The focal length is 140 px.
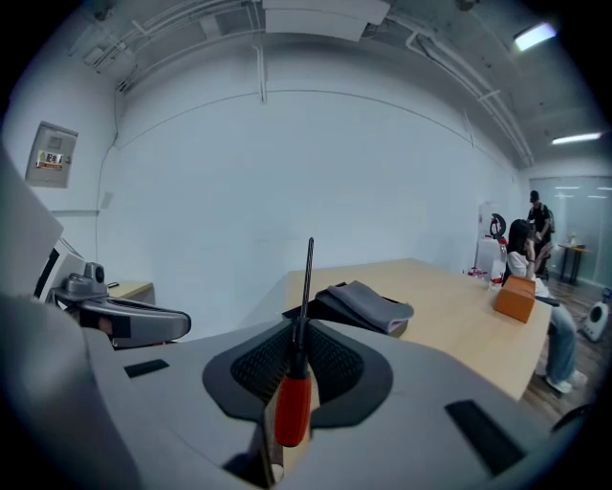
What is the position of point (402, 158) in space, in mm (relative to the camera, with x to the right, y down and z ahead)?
(744, -682, 904)

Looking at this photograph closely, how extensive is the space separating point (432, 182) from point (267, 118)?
140.4cm

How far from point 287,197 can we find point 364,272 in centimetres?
64.9

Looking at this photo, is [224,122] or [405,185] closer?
[224,122]

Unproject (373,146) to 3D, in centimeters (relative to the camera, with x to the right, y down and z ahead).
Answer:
(48.6, -72.0, 87.5)

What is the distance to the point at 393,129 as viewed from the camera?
86.7 cm

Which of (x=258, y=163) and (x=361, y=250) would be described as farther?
(x=361, y=250)

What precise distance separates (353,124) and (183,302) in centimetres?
186.3

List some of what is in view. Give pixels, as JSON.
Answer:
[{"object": "screwdriver", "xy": [294, 407]}]

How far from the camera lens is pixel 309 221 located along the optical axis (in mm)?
902

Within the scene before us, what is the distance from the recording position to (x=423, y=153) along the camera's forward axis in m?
0.912

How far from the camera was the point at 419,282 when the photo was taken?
1.894 ft

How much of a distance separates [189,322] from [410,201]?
4.332 ft

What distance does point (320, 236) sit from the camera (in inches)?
36.34

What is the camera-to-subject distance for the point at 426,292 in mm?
483

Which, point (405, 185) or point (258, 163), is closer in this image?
point (258, 163)

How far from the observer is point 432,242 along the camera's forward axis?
3.348ft

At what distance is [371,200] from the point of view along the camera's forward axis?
924mm
